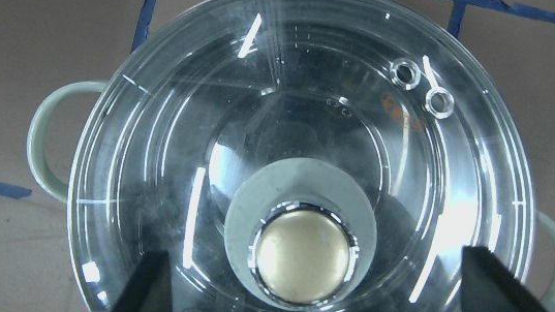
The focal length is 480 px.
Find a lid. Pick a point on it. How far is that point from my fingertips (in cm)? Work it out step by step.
Where the fingertips would meet: pixel (312, 258), depth ≈ 16.0 cm
Lid: pixel (269, 168), depth ≈ 21.7 cm
Ahead = object depth - fingertip depth = 21.7 - 16.0 = 5.7 cm
Right of the fingertips ≈ -1.5 cm
Down from the fingertips ≈ -2.0 cm
Total distance = √(ahead² + right² + down²) = √(5.7² + (-1.5)² + (-2.0)²) = 6.2 cm
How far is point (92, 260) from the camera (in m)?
0.249
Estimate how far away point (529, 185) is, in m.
0.246
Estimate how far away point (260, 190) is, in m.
0.214
